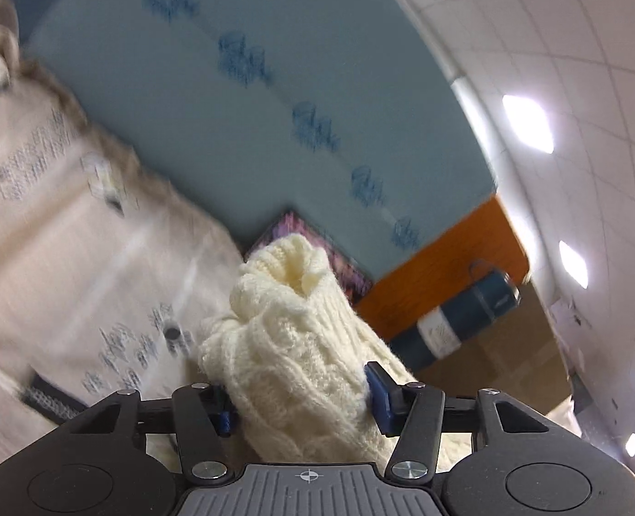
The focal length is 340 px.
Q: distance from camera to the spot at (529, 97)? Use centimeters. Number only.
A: 256.6
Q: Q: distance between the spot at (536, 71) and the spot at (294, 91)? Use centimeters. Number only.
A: 308.7
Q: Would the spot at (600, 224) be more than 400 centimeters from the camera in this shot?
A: nope
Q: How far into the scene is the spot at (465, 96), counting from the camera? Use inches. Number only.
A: 140.2
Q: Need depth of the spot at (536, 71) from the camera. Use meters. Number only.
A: 2.149
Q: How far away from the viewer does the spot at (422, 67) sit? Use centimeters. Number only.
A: 26.4
